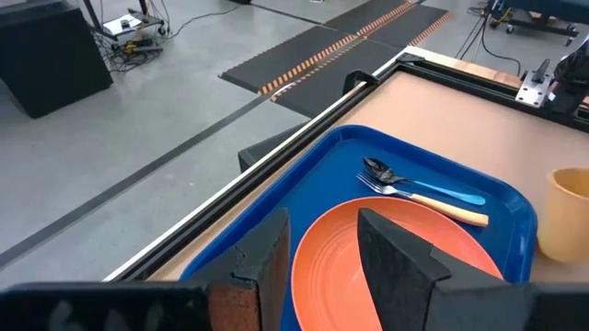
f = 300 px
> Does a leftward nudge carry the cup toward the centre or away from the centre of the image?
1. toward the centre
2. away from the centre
1.
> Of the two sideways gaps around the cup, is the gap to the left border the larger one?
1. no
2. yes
2.
